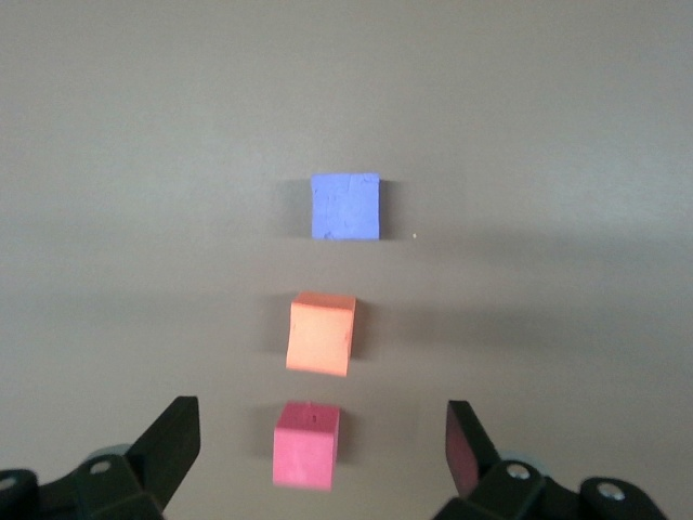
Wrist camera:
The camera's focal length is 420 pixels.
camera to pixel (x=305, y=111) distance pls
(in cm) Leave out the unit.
42.5
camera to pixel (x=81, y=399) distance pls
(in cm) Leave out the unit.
48.6
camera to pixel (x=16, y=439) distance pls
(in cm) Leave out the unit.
49.8
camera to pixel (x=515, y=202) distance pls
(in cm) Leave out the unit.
42.4
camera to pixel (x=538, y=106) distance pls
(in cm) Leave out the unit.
41.0
